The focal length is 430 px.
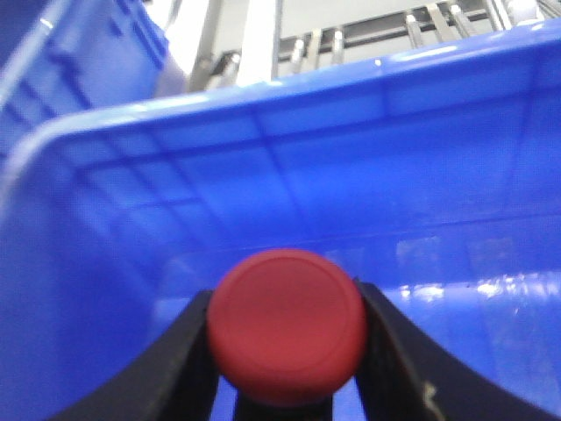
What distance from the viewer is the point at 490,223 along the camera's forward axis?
12.04 inches

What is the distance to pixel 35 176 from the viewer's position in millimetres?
248

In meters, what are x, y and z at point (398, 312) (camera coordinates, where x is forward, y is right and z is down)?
(0.096, 0.026, 0.025)

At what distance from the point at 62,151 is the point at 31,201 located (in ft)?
0.113

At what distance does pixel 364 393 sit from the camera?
106 mm

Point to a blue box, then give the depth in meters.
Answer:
[368, 175], 0.266 meters

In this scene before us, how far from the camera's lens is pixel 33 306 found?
236 millimetres

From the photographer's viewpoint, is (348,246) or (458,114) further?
(348,246)

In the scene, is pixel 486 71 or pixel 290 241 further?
pixel 290 241

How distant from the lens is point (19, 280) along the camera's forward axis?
23.0 centimetres

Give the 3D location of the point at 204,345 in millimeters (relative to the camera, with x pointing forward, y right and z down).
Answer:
(94, -17, 31)

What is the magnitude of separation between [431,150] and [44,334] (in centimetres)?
24.0

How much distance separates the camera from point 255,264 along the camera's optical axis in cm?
9.8

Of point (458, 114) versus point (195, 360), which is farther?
point (458, 114)

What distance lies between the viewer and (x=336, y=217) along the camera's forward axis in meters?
0.308

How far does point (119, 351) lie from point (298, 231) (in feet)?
0.496

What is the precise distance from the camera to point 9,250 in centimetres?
22.6

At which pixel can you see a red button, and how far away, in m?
(286, 324), 0.089 m
